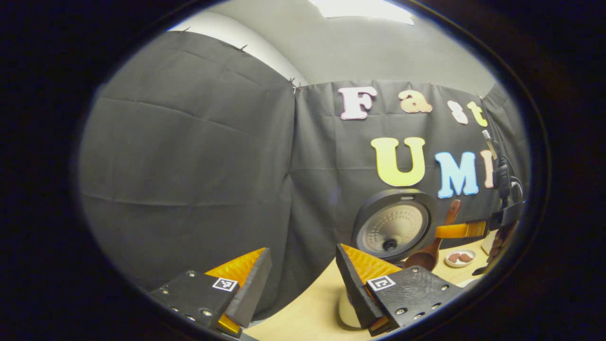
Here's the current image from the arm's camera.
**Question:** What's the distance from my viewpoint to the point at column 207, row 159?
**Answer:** Roughly 552 mm from the viewpoint.

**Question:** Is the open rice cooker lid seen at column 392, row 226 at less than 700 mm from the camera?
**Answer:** yes

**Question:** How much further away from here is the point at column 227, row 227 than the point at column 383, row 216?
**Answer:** Something like 270 mm.

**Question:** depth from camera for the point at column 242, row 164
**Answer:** Roughly 724 mm from the viewpoint.

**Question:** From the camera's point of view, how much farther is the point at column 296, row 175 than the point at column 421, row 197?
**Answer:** Roughly 733 mm.

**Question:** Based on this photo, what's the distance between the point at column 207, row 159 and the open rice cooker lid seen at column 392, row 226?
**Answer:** Roughly 719 mm.

